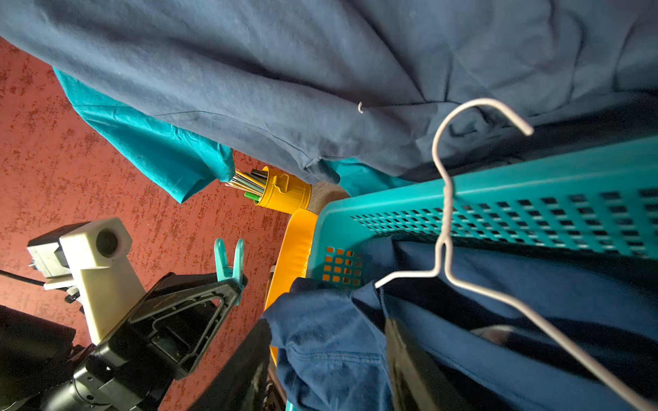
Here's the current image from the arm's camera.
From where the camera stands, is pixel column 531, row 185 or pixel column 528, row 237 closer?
Pixel column 531, row 185.
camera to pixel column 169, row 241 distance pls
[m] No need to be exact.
0.60 meters.
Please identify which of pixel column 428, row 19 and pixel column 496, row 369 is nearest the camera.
Pixel column 496, row 369.
